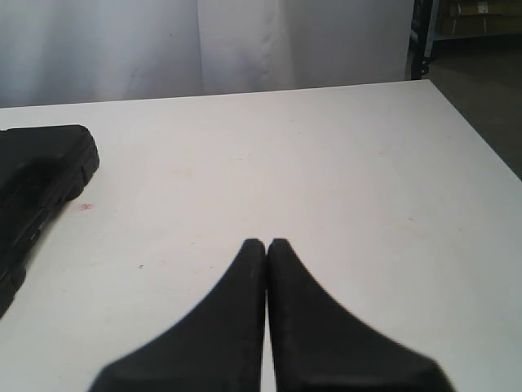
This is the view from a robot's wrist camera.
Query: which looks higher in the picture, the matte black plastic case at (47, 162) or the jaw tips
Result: the matte black plastic case at (47, 162)
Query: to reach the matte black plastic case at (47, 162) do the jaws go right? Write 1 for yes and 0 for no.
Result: 0
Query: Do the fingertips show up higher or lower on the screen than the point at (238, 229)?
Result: lower
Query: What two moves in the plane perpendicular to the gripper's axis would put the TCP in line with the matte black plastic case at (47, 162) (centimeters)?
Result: left 22.5 centimeters and down 6.1 centimeters
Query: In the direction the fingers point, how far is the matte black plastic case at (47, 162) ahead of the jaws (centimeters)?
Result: 31.4 centimeters
